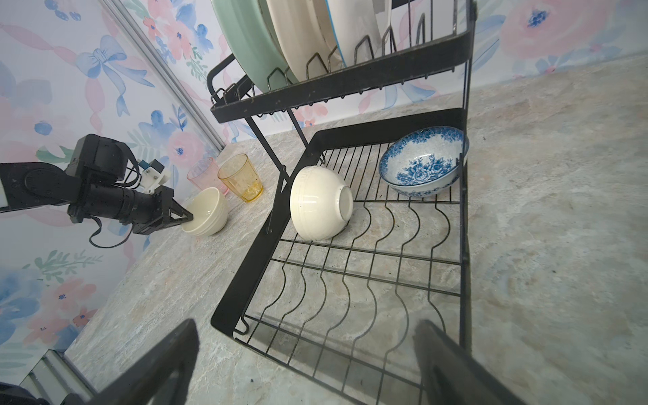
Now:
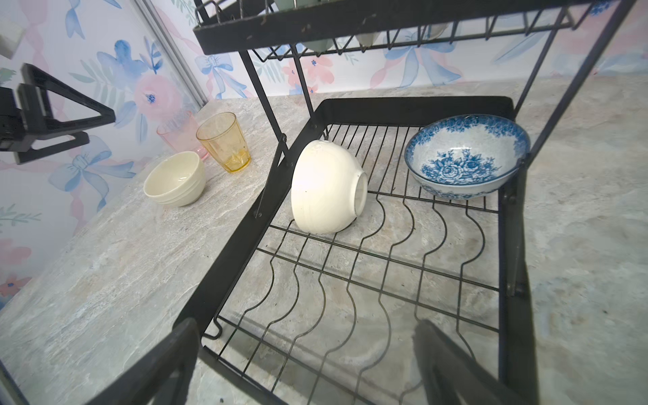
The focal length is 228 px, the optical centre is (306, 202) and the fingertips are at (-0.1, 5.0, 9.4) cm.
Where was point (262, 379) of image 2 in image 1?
[281, 360]
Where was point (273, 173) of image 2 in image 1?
[278, 198]
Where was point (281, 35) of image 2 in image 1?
[264, 107]
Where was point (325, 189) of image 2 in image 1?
[316, 203]
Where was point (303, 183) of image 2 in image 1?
[297, 201]
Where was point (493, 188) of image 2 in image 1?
[446, 184]
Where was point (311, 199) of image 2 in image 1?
[305, 213]
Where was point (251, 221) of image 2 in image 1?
[263, 237]
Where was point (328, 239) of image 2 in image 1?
[326, 244]
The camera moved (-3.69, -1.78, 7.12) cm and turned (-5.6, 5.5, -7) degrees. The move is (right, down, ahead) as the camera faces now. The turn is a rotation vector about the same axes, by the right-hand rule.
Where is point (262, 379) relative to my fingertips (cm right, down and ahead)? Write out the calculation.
In image 1: (281, 360)
Lens distortion: small
With the camera's turn undone = (281, 360) rotated by (5.6, -5.5, 7) degrees = (244, 326)
Disparity in y = 326 - 379 = -53 px
Pixels from centre = 326 - 202 = 124 px
Depth = (focal length * move down - pixels from centre * move ahead) / disparity = (228 * (-1.78) - 124 * 7.12) / (-53) = (-405.84 - 882.88) / (-53) = -1288.72 / (-53) = 24.3 cm
Right of the camera ≈ -4.7 cm
Down from the camera ≈ 17.8 cm
From the fingertips = (right, down, depth) - fingertips = (-4.7, 17.8, 24.3) - (-0.1, 5.0, 9.4) = (-4.6, 12.8, 14.9) cm
If I closed now, would that point be between the fingertips? no
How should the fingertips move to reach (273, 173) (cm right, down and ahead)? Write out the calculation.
In image 1: (278, 198)
Lens distortion: small
With the camera's turn undone = (278, 198) rotated by (5.6, -5.5, 7) degrees = (257, 171)
Disparity in x = 257 - 273 = -16 px
Pixels from centre = 257 - 306 = -49 px
Depth = (focal length * move right - pixels from centre * move ahead) / disparity = (228 * (-3.69) - (-49) * 7.12) / (-16) = (-841.32 - (-348.88)) / (-16) = -492.44 / (-16) = 30.8 cm
Right of the camera ≈ -4.5 cm
Down from the camera ≈ -3.7 cm
From the fingertips = (right, down, depth) - fingertips = (-4.5, -3.7, 30.8) - (-0.1, 5.0, 9.4) = (-4.4, -8.7, 21.4) cm
If I closed now, would that point be between the fingertips? no
